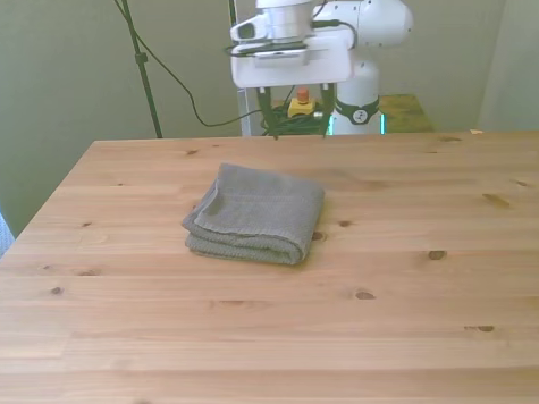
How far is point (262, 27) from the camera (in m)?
0.675
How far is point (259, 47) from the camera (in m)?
0.704
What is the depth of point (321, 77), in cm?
70.8
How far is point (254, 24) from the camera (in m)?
0.680
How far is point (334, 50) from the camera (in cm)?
68.5
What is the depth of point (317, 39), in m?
0.684
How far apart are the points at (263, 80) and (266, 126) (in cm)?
8.5
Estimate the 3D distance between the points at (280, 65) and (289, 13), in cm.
8.8
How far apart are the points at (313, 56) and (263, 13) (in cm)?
10.0
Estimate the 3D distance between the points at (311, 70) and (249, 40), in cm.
10.9
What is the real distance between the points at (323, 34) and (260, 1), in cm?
10.7
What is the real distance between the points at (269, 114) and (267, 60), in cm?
9.4
